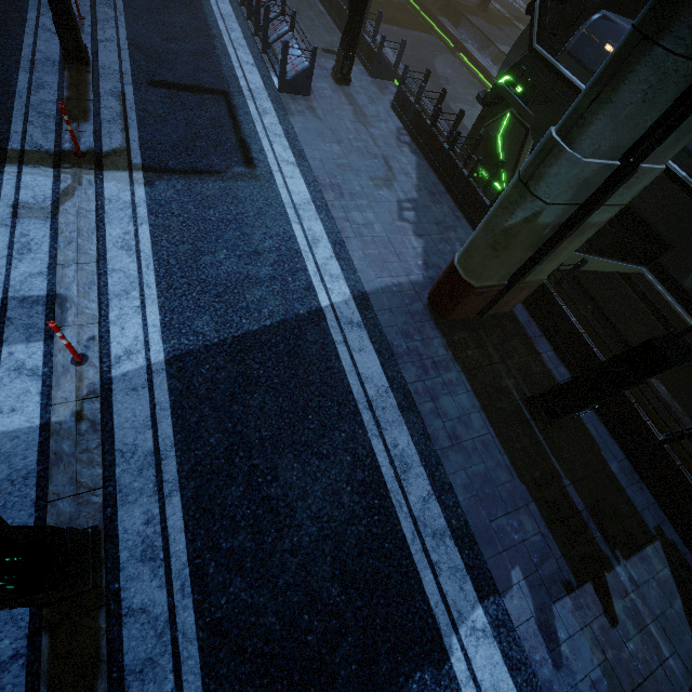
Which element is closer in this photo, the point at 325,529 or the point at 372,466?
the point at 325,529

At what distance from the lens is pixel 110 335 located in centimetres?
535

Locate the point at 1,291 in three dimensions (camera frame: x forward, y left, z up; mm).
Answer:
(5219, 5194, 824)

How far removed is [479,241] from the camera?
5.96 meters

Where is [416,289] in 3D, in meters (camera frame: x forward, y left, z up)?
(7.70, -1.58, 1.26)

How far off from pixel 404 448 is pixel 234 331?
3481 mm

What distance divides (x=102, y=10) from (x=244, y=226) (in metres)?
9.43

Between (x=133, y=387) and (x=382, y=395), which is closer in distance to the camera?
(x=133, y=387)

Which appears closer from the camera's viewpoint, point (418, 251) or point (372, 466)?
point (372, 466)

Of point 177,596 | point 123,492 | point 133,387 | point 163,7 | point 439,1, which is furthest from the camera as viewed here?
point 439,1

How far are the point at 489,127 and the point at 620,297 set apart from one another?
21.5 ft

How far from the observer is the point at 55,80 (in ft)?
26.5

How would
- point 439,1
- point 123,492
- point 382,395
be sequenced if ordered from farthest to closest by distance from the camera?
point 439,1, point 382,395, point 123,492

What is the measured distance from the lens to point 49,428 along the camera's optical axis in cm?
450

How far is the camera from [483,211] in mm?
9148

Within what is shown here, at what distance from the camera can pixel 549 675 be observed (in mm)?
4586

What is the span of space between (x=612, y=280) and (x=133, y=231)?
10152 millimetres

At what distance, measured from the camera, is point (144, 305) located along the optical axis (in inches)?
226

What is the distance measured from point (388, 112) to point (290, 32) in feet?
13.0

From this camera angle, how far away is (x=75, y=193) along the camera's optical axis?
650cm

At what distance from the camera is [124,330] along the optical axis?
5.43 metres

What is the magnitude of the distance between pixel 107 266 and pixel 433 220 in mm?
7496

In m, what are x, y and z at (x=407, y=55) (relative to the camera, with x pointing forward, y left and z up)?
(18.30, -3.23, 15.35)
